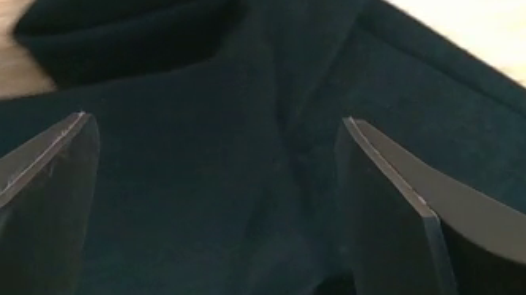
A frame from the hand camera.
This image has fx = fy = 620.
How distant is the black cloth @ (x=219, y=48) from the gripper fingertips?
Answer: Estimated at 6.3 cm.
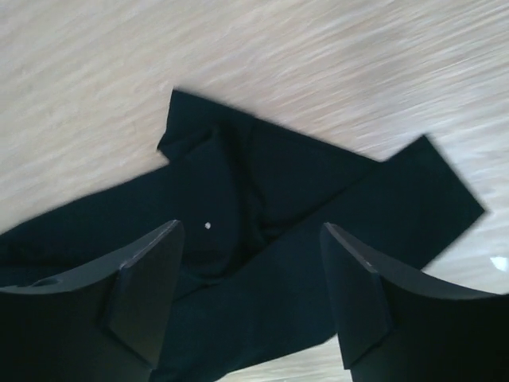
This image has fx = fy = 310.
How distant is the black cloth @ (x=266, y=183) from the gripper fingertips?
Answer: Estimated at 19.2 cm.
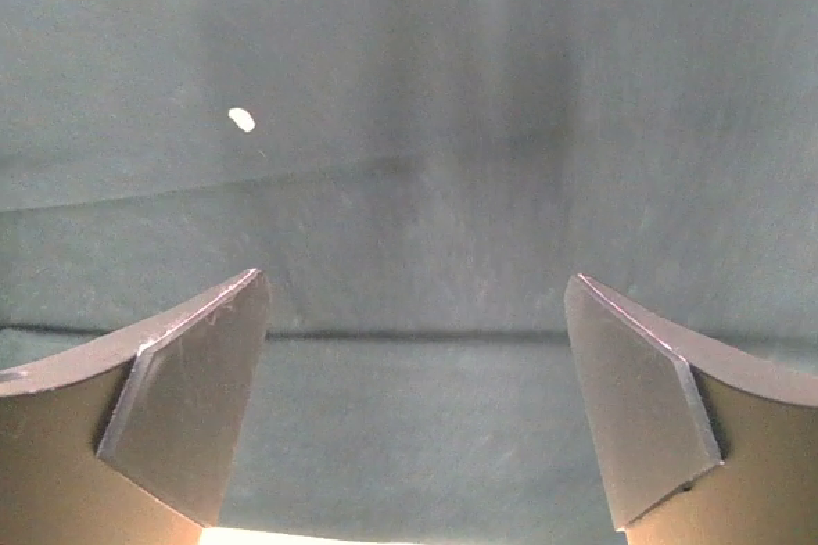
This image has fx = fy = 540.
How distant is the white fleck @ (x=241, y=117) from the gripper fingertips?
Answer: Estimated at 13.5 cm.
